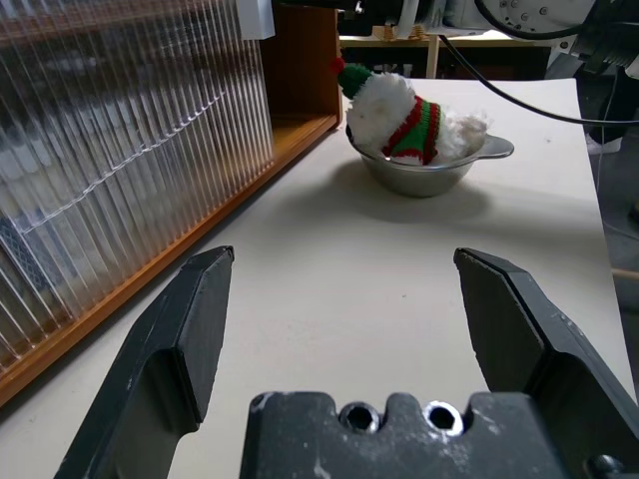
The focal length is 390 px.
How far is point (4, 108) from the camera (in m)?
0.18
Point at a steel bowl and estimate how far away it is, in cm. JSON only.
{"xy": [417, 182], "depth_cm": 34.1}
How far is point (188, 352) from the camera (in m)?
0.07
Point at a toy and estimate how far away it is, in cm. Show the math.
Pixel: (391, 120)
Edge pixels: (345, 95), (472, 152)
Apparent span = √((472 − 345)² + (152 − 95)²) = 139 px
True span ≈ 12.6 cm
Depth = focal length × true span ÷ apparent span = 390 × 12.6 ÷ 139 = 35.4 cm
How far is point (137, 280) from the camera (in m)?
0.27
